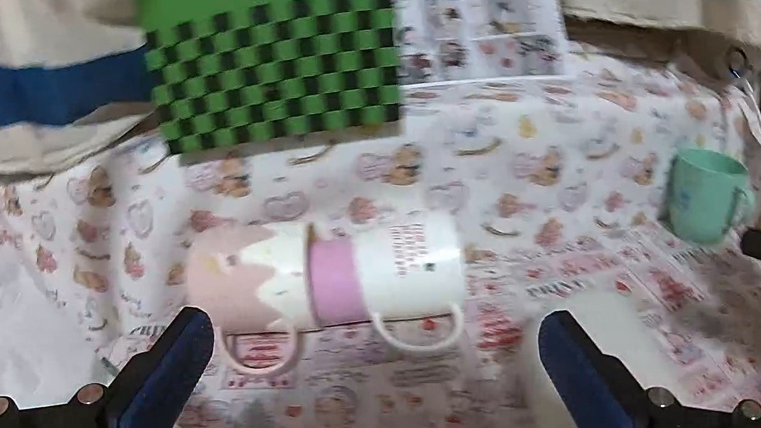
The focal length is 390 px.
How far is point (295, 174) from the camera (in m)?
0.286
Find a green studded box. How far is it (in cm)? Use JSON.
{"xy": [268, 41], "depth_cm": 22.8}
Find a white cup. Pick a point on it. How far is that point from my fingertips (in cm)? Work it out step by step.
Where the fingertips would meet: at (372, 300), depth ≈ 13.1 cm
White cup: at (411, 272), depth ≈ 25.0 cm
Forward = object depth - fingertip depth = 25.0 - 13.1 = 11.9 cm
Right of the fingertips ≈ 2.5 cm
Down from the fingertips ≈ 1.3 cm
Distance = sqrt(forward^2 + right^2 + down^2) = sqrt(11.9^2 + 2.5^2 + 1.3^2) = 12.2 cm
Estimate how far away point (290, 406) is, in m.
0.217
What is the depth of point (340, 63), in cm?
24.2
